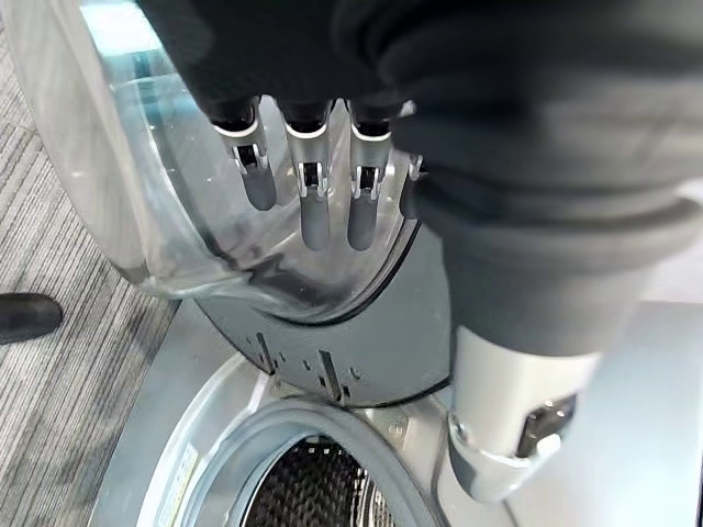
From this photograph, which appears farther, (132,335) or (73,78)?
(132,335)

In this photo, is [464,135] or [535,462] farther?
[535,462]

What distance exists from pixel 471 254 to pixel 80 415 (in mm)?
655

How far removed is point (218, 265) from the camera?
0.214 meters

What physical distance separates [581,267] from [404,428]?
0.761ft

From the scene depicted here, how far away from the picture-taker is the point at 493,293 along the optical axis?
0.063 meters

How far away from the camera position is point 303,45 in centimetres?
6.2

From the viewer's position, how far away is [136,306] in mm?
554

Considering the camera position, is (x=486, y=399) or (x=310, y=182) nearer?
(x=486, y=399)

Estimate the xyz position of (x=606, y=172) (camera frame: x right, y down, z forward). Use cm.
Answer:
(3.4, -1.5, 4.7)

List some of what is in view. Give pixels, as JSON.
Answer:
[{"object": "perforated drum", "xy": [312, 494]}]

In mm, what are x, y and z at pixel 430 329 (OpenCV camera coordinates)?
(41, 27, 197)

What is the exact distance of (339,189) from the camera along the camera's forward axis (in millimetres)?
178

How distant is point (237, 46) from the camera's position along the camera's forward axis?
68mm

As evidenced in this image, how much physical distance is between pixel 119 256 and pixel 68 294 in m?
0.357

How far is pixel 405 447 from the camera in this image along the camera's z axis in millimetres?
252

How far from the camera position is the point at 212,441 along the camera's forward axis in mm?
412
